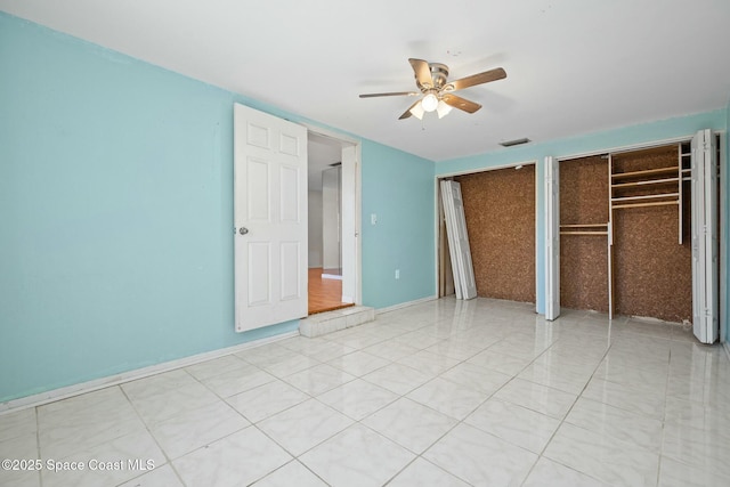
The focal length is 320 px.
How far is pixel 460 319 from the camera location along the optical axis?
420cm

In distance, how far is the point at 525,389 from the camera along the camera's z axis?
2.26 meters

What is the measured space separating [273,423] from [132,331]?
1.41 metres

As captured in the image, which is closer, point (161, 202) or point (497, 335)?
point (161, 202)

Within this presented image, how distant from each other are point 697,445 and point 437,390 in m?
1.34

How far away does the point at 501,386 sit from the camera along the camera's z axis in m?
2.30

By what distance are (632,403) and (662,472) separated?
28.3 inches

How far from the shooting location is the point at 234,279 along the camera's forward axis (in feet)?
9.82

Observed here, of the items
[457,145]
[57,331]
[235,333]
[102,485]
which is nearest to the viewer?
[102,485]

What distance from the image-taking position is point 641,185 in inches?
164

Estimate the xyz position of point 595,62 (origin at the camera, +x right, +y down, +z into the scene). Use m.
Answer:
(1.77, -1.39, 2.47)

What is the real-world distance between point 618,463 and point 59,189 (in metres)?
3.58

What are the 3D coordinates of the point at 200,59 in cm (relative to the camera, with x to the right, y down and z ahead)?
(-127, -142, 248)

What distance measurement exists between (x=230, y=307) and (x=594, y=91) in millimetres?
3909

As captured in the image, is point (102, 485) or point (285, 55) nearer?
point (102, 485)

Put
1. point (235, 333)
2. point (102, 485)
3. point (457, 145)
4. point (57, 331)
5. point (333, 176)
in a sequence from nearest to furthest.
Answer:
point (102, 485), point (57, 331), point (235, 333), point (457, 145), point (333, 176)

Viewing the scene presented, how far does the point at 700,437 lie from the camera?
1.71 meters

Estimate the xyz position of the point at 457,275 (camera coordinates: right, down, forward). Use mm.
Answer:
(1615, 555, 5590)

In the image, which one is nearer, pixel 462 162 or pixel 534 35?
pixel 534 35

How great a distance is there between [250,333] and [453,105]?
111 inches

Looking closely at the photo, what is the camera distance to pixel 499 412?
6.42 ft

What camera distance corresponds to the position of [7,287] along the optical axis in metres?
1.97

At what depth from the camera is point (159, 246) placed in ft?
8.41
